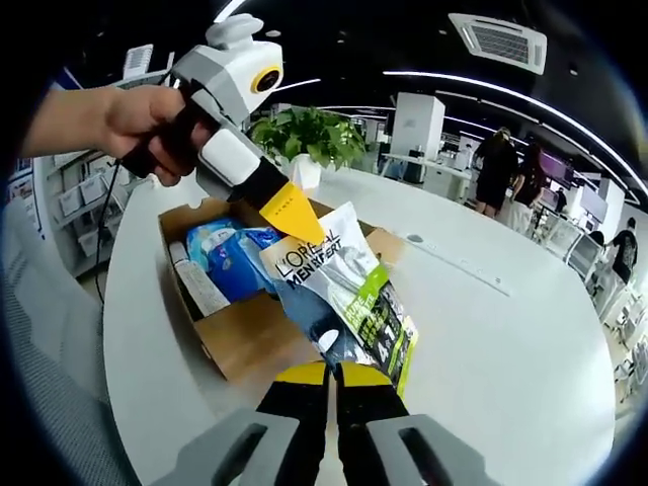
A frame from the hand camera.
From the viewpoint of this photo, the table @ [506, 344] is 21.1 centimetres away.
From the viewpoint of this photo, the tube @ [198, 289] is 17.8 centimetres away.
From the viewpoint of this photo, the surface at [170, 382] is 14.4 centimetres away.
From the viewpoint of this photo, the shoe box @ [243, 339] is 15.1 centimetres away.
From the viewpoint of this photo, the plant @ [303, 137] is 58.1 centimetres away.
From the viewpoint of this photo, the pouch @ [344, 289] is 13.7 centimetres away.
